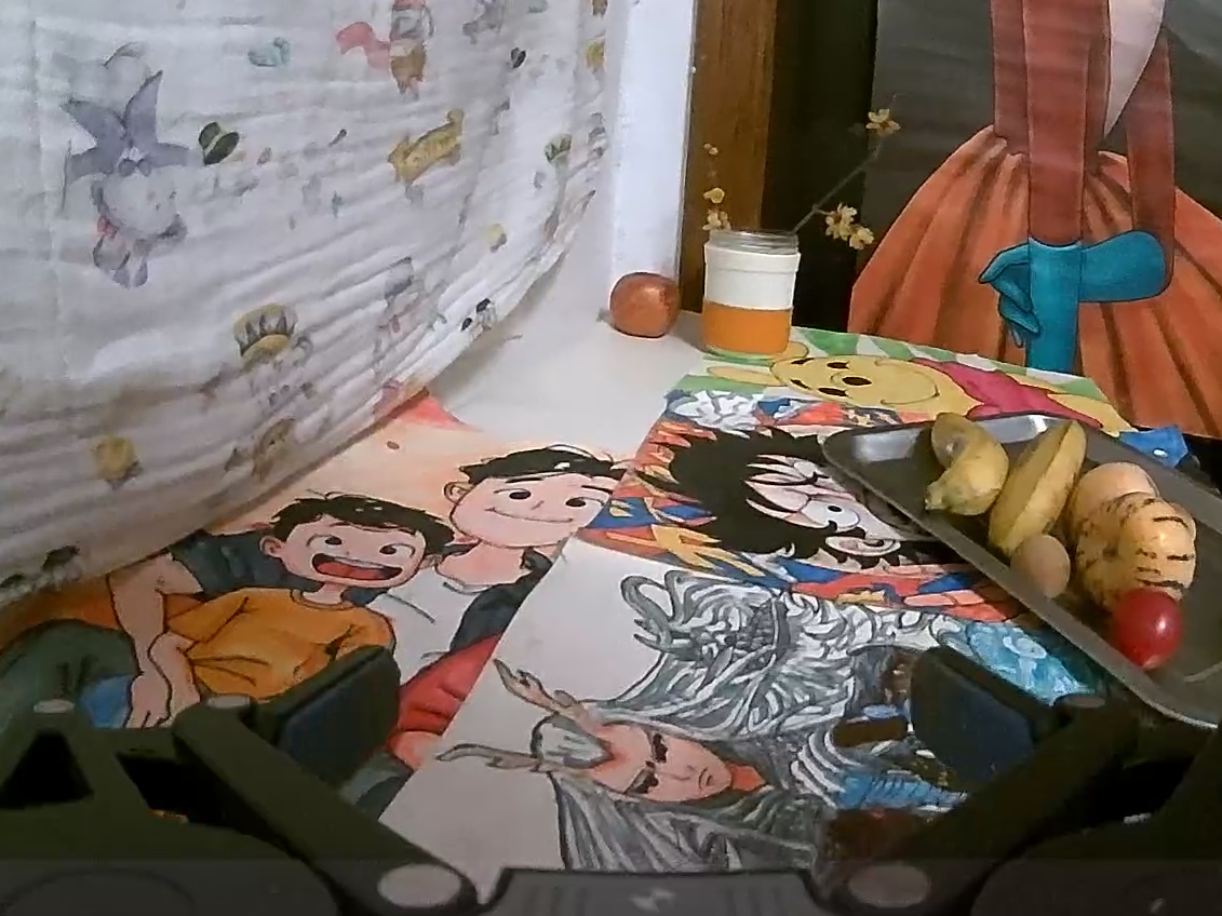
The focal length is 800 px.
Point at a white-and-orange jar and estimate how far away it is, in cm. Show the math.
Position in the image: (749, 294)
Edge pixels: (703, 292), (793, 299)
Span in pixels = √((793 − 703)² + (299 − 292)²) = 90 px
True span ≈ 7.7 cm
Distance = focal length × true span / span in pixels = 800 × 7.7 / 90 = 68.4 cm
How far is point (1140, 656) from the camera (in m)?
0.25
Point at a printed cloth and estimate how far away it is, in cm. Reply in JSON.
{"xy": [161, 121], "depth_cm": 19.9}
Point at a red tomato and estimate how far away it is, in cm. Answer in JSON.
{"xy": [1146, 630], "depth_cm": 25.2}
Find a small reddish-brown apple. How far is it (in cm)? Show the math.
Position in the image: (644, 302)
Edge pixels: (610, 298), (677, 312)
Span in pixels = √((677 − 610)² + (312 − 298)²) = 68 px
True span ≈ 6.3 cm
Distance = focal length × true span / span in pixels = 800 × 6.3 / 68 = 74.1 cm
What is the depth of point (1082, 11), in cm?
77.0
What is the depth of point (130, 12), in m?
0.17
